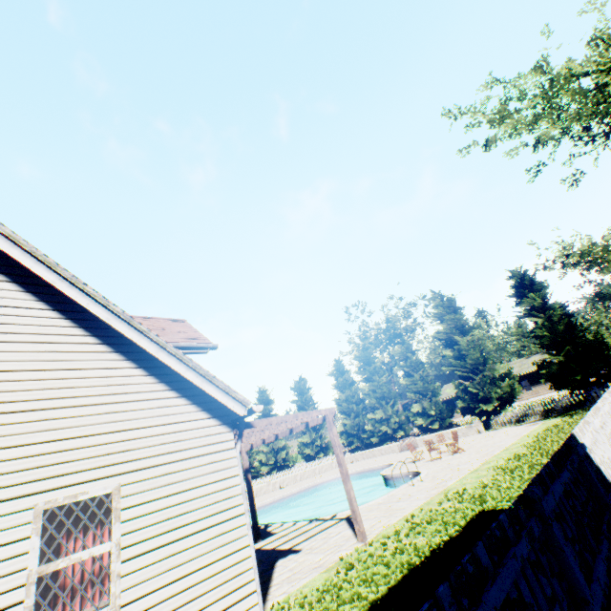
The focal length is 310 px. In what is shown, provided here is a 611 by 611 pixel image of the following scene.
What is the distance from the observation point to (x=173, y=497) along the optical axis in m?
5.23

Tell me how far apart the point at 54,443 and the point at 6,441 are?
557mm

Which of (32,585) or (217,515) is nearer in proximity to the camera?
(32,585)

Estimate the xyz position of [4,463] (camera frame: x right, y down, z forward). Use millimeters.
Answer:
(-4136, 2170, 4195)

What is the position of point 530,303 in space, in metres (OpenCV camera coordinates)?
(19.33, -0.21, 26.27)

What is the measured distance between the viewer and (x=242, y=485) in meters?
6.09

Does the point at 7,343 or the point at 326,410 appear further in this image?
the point at 326,410

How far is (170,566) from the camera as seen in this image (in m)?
4.77

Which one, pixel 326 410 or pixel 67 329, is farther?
pixel 326 410

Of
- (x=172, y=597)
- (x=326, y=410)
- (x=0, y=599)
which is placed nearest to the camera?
(x=0, y=599)

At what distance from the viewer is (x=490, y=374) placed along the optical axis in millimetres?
27625

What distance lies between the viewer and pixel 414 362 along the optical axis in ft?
105

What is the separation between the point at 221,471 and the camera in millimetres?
5922

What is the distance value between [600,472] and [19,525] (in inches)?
360

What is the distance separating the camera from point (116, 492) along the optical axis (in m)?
4.79

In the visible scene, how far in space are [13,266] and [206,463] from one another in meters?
4.95

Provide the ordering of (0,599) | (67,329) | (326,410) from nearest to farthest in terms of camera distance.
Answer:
(0,599), (67,329), (326,410)

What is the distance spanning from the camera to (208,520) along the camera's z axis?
5391 millimetres

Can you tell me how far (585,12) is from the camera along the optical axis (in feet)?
49.3

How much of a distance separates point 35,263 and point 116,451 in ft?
11.5

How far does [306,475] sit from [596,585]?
3009 cm

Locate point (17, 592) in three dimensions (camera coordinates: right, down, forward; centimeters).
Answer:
(-354, 352, 375)

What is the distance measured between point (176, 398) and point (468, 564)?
17.7 feet
